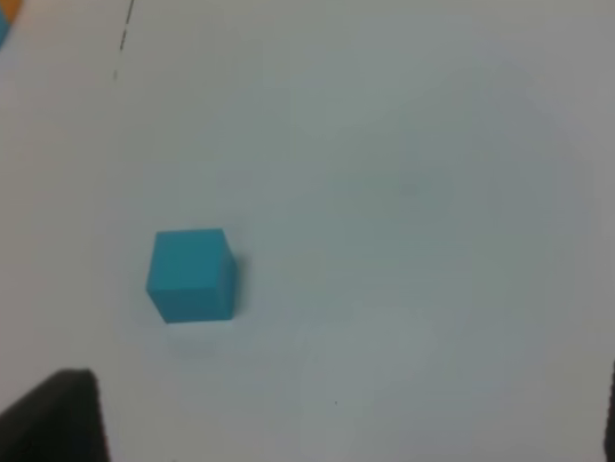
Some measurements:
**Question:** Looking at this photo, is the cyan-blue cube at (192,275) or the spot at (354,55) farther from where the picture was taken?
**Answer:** The spot at (354,55).

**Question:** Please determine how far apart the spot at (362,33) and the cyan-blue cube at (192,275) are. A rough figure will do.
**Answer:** 29 cm.

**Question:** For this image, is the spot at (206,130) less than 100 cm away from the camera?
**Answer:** Yes.

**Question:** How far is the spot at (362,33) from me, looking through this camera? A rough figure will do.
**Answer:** 58 cm.

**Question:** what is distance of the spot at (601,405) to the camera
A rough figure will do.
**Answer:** 37 cm.

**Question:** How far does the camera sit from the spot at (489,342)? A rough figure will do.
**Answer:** 39 cm.

